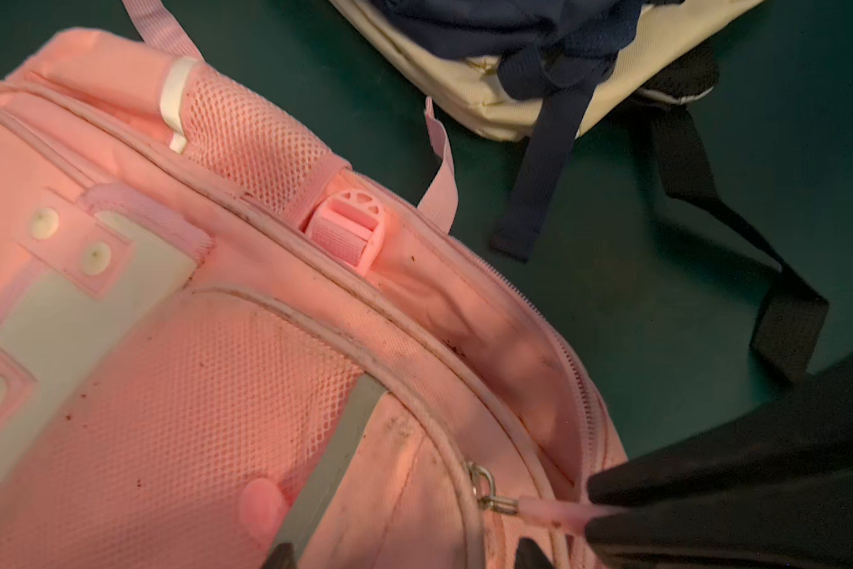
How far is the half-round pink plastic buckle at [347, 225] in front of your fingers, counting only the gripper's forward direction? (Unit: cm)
roughly 10.8 centimeters
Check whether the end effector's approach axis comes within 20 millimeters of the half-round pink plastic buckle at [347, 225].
no
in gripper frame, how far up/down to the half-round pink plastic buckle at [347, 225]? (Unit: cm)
up by 2.9 centimeters
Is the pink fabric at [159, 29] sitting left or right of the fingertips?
left
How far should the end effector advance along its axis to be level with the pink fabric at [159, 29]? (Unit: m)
roughly 0.257 meters
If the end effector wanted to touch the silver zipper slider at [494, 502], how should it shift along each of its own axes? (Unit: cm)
right by 2.6 centimeters; down by 2.1 centimeters; forward by 2.1 centimeters
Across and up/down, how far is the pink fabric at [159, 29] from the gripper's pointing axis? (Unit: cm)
left by 16.3 centimeters; up by 10.5 centimeters
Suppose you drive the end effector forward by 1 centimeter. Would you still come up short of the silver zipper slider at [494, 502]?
yes
